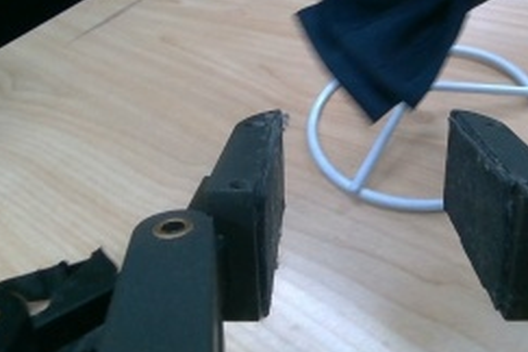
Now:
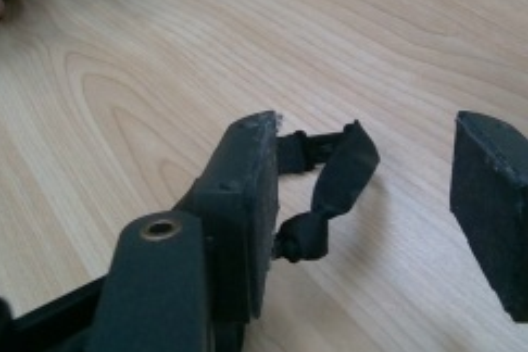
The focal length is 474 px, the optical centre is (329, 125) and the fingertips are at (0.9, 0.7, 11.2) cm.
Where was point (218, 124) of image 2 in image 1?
[9, 261]
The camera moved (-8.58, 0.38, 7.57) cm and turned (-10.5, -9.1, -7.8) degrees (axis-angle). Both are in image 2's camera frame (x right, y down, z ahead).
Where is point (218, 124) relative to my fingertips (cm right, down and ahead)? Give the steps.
Same point in image 1: (9, 261)
Lens distortion: small
Corrected for the turn = (9, 261) rotated by (10.5, 9.1, 7.8) degrees = (107, 129)
Parallax in x = 107 - 218 = -111 px
Pixels from centre = 107 - 329 = -222 px
Depth = (focal length · move right - pixels from centre · move ahead) / parallax = (474 · (-8.58) - (-222) · 7.57) / (-111) = (-4066.92 - (-1680.54)) / (-111) = -2386.38 / (-111) = 21.5 cm
Right of the camera = (x - centre x) · depth / focal length = (218 - 329) · 21.5 / 474 = -5.0 cm
Down from the camera = (y - centre y) · depth / focal length = (124 - 125) · 21.5 / 474 = 0.0 cm
From the fingertips = (right, down, depth) - fingertips = (-5.0, 0.0, 21.5) - (0.9, 0.7, 11.2) = (-5.9, -0.7, 10.3) cm
Would closing now pinch that exact spot? no
